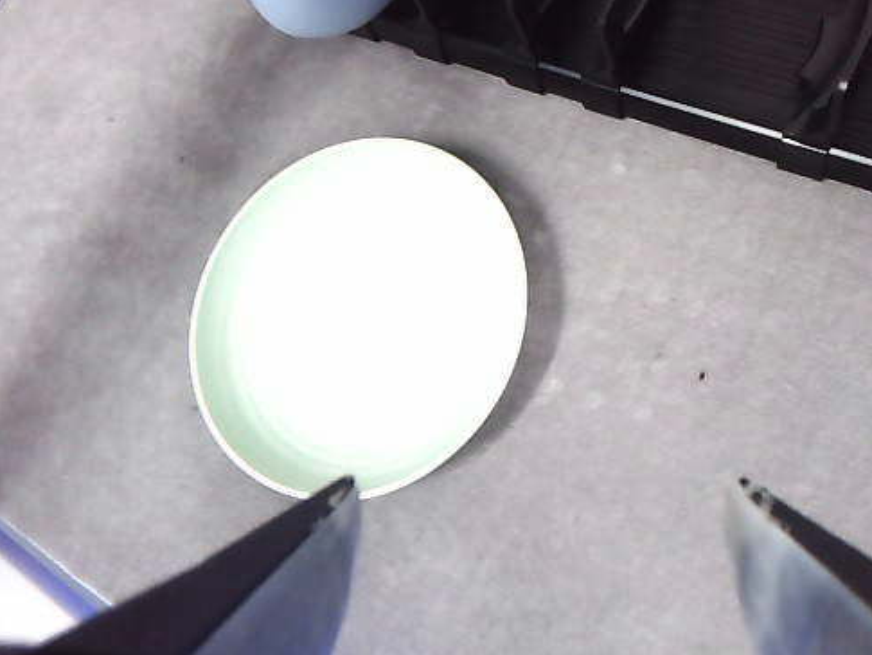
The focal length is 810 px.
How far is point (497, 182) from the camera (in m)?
0.46
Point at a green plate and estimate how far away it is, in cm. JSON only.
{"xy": [358, 315], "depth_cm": 45.7}
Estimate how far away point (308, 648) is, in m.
0.11
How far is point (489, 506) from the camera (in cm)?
41.3
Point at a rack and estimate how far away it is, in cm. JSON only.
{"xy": [759, 56], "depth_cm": 41.8}
